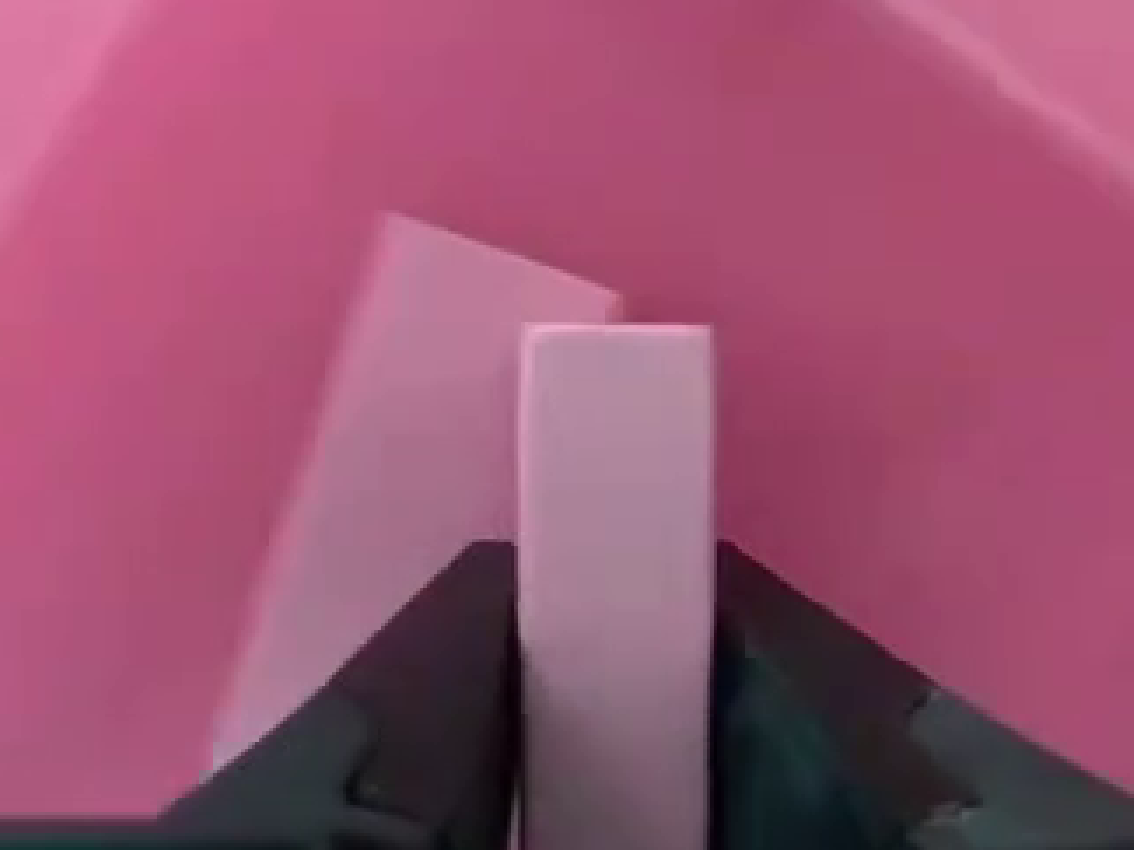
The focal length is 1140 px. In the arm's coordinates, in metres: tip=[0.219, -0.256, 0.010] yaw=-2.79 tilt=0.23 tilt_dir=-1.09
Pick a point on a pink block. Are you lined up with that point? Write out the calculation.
Pink block: at (617, 568)
Going straight down, the gripper lands at: (605, 600)
Error right in the image ≈ 0.000 m
Error up in the image ≈ 0.011 m
Image right, in the arm's axes = (cos(yaw), sin(yaw)) = (cos(-2.79), sin(-2.79)) = (-0.939, -0.344)
Image up, in the arm's axes = (-sin(yaw), cos(yaw)) = (0.344, -0.939)
Move = error right × image right + error up × image up = 0.000 × (-0.939, -0.344) + 0.011 × (0.344, -0.939) = (0.004, -0.010) m
Target = tip + move = (0.219, -0.256) + (0.004, -0.010) = (0.223, -0.266) m
Length of the move = √(0.004² + (-0.010)²) = 0.011 m
Lined up (within 0.02 m)? 0.011 < 0.02, so yes
